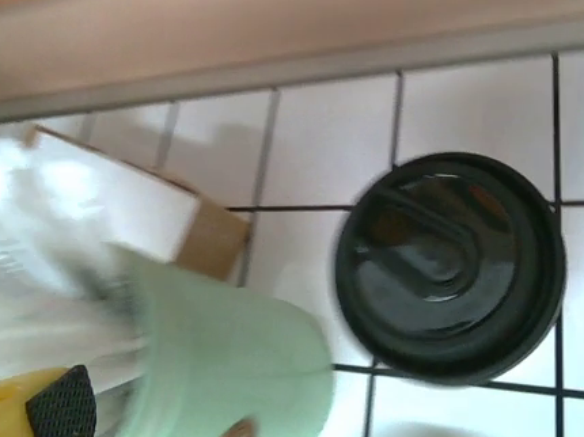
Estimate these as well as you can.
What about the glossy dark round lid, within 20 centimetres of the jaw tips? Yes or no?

yes

